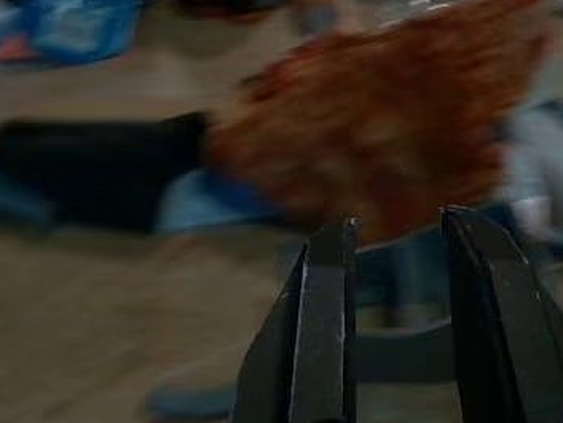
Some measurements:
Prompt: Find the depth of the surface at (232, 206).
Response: about 30.1 centimetres

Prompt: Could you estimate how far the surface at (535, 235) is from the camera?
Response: about 25.1 centimetres

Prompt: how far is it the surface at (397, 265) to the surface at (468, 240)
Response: about 14.5 centimetres

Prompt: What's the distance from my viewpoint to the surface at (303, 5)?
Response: about 45.2 centimetres

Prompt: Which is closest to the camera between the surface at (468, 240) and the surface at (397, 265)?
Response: the surface at (468, 240)

